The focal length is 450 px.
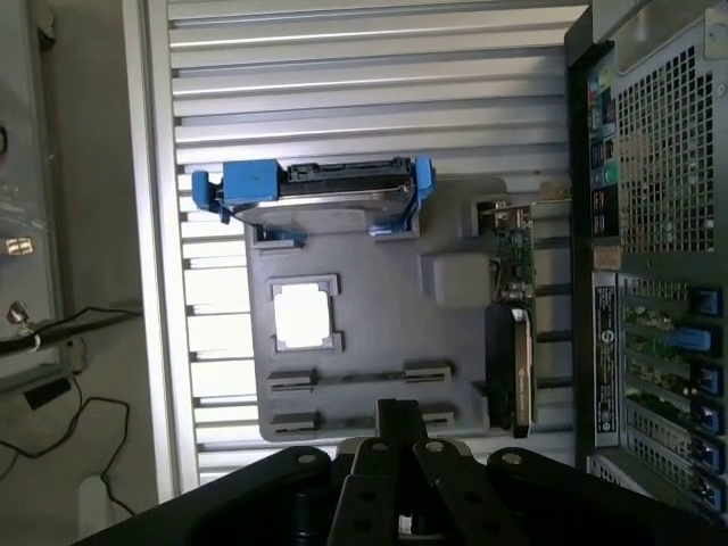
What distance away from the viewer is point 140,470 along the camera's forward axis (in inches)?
49.89

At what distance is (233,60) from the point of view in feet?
1.23

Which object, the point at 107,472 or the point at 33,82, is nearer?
the point at 33,82

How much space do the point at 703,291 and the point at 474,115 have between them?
21.7 cm

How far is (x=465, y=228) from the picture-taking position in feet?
1.16

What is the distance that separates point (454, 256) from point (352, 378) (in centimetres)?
17.7

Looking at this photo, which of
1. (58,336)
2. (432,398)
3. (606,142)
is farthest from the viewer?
(58,336)

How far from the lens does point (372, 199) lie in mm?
226

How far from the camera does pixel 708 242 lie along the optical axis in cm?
23.3

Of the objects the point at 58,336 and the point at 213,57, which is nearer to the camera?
the point at 213,57

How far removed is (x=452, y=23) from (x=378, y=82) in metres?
0.08

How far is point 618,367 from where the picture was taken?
356 millimetres

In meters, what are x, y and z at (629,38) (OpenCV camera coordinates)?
(0.178, -0.160, 0.295)

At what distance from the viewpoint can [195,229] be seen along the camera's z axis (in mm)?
380

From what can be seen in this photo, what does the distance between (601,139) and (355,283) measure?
0.713 feet

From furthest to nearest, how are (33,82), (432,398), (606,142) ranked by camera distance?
(33,82)
(432,398)
(606,142)

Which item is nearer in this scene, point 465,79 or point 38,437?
point 465,79

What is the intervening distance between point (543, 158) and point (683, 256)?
0.499 feet

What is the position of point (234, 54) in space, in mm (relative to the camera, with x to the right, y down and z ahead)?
(-109, -190, 376)

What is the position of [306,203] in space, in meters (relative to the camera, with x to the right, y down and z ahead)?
(-0.028, -0.038, 0.225)

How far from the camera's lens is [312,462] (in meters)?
0.10

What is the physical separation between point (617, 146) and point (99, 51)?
4.470 feet

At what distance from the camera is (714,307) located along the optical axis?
225 millimetres
